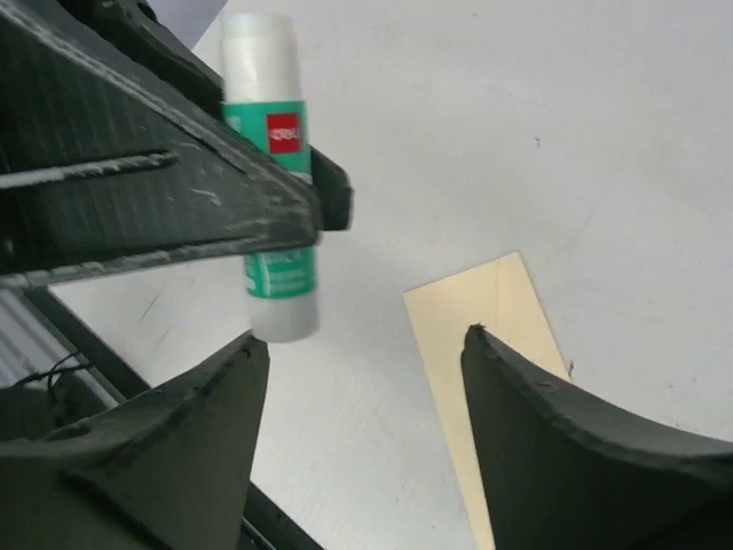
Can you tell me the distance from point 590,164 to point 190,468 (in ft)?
1.474

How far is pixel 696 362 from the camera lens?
0.365 m

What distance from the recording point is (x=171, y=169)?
0.104 m

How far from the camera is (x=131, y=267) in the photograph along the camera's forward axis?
112 millimetres

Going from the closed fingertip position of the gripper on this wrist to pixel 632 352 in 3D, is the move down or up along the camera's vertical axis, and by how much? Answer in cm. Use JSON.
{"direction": "down", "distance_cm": 4.1}

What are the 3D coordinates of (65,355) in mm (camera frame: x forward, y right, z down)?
(573, -350, 94)

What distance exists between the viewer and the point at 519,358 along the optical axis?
0.114 meters

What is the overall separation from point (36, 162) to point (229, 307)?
0.422 meters

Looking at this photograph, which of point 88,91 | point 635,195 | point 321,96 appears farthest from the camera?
point 321,96

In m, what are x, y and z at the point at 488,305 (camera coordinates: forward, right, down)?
(0.431, 0.107, 0.027)

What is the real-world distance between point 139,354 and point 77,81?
0.494m

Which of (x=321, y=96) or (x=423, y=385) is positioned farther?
(x=321, y=96)

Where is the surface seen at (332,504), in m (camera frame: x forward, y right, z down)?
(0.419, -0.029, 0.196)

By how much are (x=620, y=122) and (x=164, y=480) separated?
19.21 inches

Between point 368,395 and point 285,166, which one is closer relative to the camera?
point 285,166

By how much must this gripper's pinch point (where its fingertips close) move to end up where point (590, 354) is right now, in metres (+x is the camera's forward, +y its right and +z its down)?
(0.242, 0.179, 0.044)

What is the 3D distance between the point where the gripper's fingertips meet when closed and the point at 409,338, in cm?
30.1

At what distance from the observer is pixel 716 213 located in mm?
395

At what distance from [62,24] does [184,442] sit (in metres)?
0.087

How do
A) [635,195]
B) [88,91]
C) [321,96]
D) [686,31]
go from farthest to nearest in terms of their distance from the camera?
[321,96], [686,31], [635,195], [88,91]

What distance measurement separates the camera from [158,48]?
126 millimetres

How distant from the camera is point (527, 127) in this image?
47.6 centimetres

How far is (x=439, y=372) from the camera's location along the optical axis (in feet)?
1.397

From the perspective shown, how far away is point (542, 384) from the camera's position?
9.7cm

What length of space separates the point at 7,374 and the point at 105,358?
0.491 ft

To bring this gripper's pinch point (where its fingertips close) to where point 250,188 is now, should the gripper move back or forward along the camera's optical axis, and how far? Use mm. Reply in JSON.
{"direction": "back", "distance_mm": 45}
